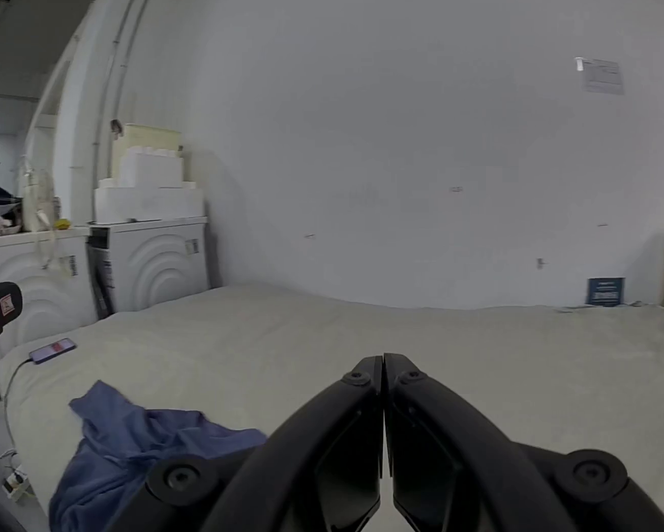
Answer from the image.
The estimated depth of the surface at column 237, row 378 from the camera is 63 cm.
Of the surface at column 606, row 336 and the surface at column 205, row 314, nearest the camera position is the surface at column 606, row 336.
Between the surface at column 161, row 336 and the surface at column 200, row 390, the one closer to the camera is the surface at column 200, row 390.
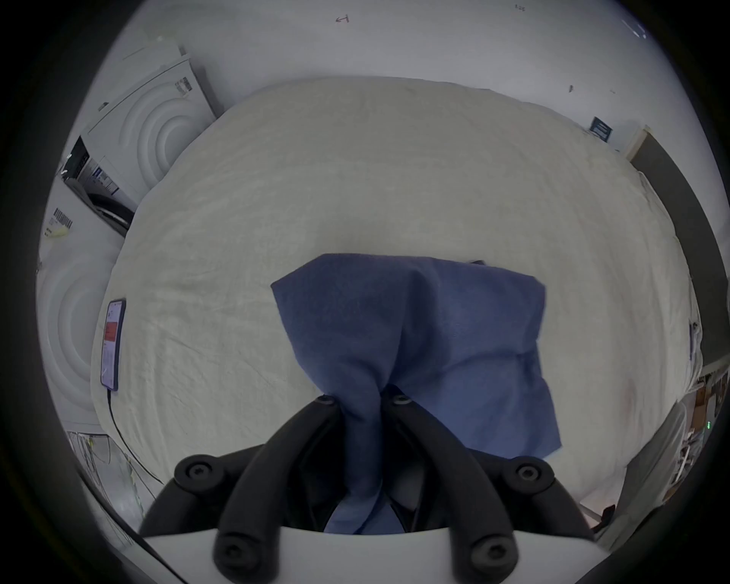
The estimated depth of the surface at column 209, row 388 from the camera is 18 cm.
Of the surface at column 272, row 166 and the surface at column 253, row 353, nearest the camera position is the surface at column 253, row 353.
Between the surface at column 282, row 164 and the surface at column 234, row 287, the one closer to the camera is the surface at column 234, row 287.
